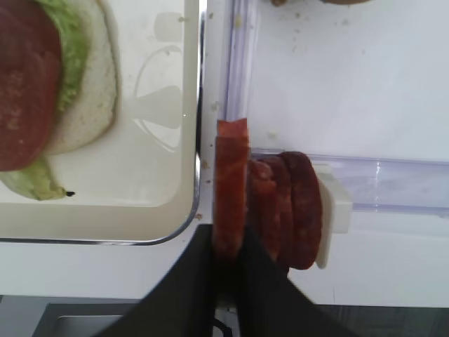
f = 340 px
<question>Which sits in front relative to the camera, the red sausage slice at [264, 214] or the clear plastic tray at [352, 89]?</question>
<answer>the red sausage slice</answer>
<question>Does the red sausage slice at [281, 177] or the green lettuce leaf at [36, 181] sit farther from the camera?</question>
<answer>the green lettuce leaf</answer>
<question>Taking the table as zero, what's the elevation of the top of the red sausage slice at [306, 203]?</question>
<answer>5.9 cm</answer>
